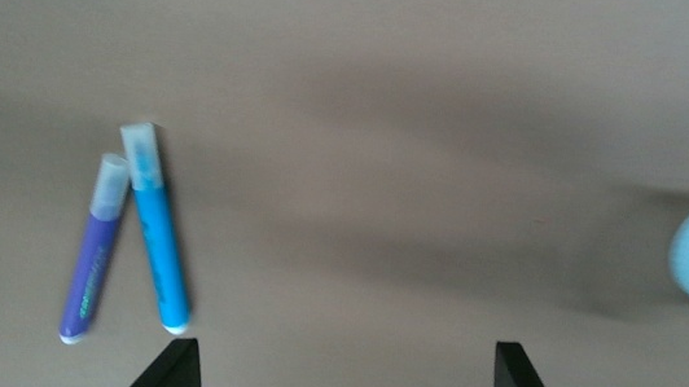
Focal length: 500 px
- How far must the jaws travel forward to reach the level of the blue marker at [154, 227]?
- about 11.7 cm
